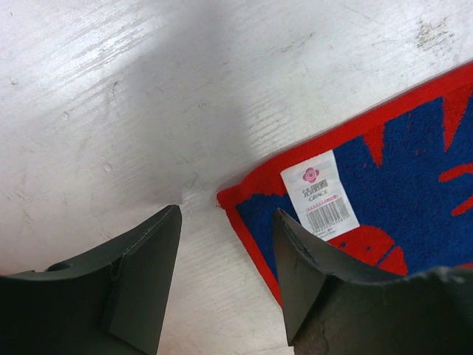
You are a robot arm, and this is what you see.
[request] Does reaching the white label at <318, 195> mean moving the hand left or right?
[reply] Going by the photo, right.
